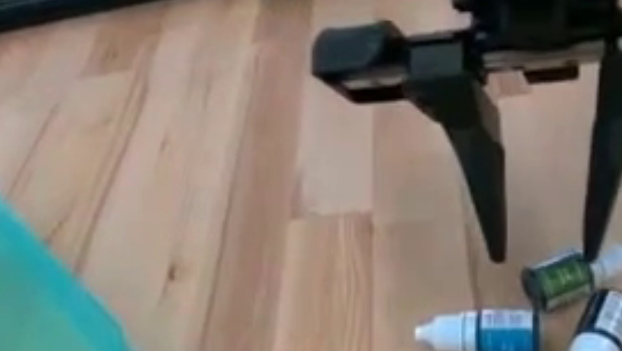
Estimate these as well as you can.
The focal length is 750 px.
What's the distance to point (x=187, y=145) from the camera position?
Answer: 0.459m
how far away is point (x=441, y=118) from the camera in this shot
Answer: 0.296m
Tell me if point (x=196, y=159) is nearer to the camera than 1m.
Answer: yes
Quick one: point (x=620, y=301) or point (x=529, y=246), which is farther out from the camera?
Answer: point (x=529, y=246)
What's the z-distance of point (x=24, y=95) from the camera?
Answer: 0.561m
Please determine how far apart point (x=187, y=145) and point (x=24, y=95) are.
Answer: 0.174m
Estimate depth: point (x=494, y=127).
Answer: 0.307m
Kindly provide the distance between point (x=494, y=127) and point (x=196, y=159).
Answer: 0.199m
